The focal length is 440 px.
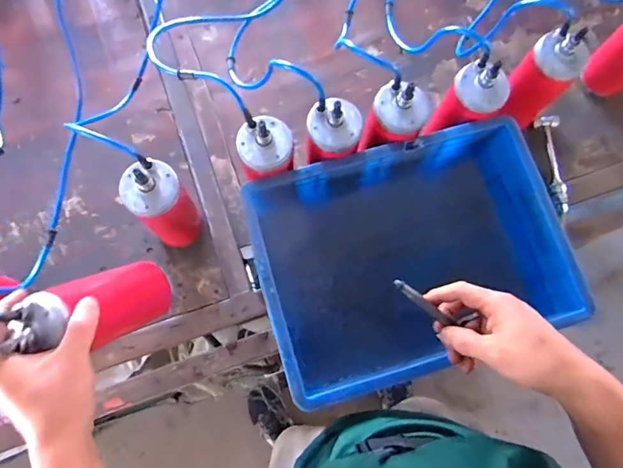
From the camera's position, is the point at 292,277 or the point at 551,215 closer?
the point at 551,215

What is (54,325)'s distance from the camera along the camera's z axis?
0.41 meters

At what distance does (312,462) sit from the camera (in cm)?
53.9

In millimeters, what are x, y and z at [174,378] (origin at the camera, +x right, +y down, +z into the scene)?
(-204, 215, 662)

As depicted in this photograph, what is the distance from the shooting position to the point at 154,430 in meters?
1.34

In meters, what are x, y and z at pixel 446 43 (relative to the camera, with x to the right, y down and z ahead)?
(0.247, -0.347, 0.811)

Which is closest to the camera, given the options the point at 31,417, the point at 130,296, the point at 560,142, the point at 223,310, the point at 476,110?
the point at 31,417

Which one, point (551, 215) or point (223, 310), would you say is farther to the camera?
point (223, 310)

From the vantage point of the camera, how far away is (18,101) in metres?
0.79

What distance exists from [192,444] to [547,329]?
4.046ft

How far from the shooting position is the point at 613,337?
159.5 cm

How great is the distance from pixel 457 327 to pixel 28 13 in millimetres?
937

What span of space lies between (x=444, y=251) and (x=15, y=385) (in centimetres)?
65.0

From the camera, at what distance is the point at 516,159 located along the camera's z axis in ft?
2.06

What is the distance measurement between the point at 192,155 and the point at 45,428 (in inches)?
18.77

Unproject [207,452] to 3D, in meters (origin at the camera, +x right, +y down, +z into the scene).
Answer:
(-0.318, 0.673, 1.369)

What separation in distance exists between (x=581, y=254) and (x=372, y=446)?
1.36 metres

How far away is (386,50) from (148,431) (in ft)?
4.04

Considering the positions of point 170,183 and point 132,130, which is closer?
point 170,183

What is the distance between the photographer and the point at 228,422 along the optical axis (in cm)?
141.1

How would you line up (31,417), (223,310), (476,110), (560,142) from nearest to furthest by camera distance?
(31,417), (476,110), (223,310), (560,142)

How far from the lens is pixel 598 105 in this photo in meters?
0.79

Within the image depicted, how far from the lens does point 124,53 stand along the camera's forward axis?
78.0cm
